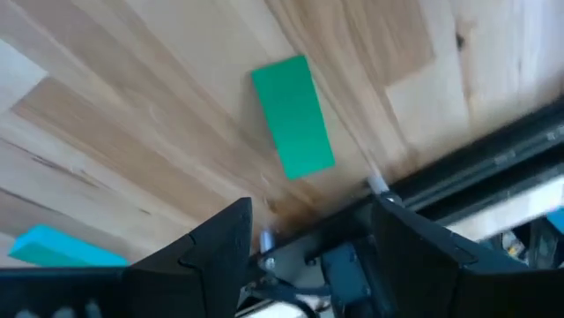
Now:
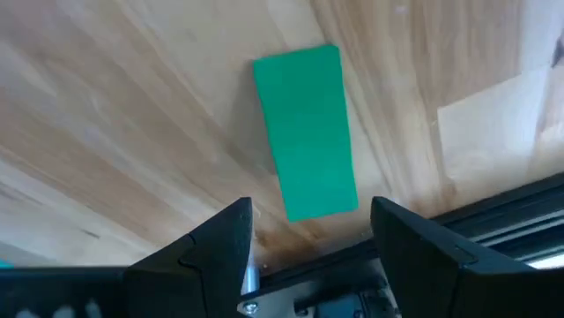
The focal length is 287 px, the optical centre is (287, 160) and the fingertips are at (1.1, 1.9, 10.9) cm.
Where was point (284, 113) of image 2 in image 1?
[275, 104]
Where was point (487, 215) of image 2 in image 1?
[448, 167]
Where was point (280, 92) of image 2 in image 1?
[271, 90]
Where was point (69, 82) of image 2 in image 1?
[137, 100]
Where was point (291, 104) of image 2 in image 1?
[279, 97]
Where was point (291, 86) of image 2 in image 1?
[277, 84]
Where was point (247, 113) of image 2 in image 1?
[252, 109]
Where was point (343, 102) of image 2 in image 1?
[312, 90]
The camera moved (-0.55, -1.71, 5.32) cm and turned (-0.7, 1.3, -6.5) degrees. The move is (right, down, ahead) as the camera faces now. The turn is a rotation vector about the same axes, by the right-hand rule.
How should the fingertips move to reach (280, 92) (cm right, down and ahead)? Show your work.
Same point in image 1: (271, 90)
Lens distortion: small
With the camera's turn undone = (271, 90) rotated by (0.7, -1.3, 6.5) degrees = (273, 84)
Parallax in y = 84 - 92 = -8 px, too small to triangulate
Depth: about 10.1 cm
Right of the camera = (x - centre x) * depth / focal length = (280 - 287) * 10.1 / 287 = -0.2 cm
Down from the camera = (y - centre y) * depth / focal length = (92 - 160) * 10.1 / 287 = -2.4 cm
From the fingertips = (right, down, depth) - fingertips = (-0.2, -2.4, 10.1) - (1.1, 1.9, 10.9) = (-1.3, -4.3, -0.8) cm
If I closed now, would that point be between the fingertips? no
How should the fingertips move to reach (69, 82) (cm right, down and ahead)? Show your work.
Same point in image 1: (137, 100)
Lens distortion: small
With the camera's turn undone = (137, 100) rotated by (0.7, -1.3, 6.5) degrees = (136, 78)
Parallax in x = 136 - 69 = 67 px
Pixels from centre = 136 - 287 = -151 px
Depth = (focal length * move right - pixels from centre * move ahead) / parallax = (287 * (-0.55) - (-151) * 5.32) / 67 = (-157.85 - (-803.32)) / 67 = 645.47 / 67 = 9.6 cm
Right of the camera: about -7.5 cm
Down from the camera: about -2.6 cm
From the fingertips = (right, down, depth) - fingertips = (-7.5, -2.6, 9.6) - (1.1, 1.9, 10.9) = (-8.6, -4.5, -1.3) cm
If I closed now, would that point be between the fingertips? no
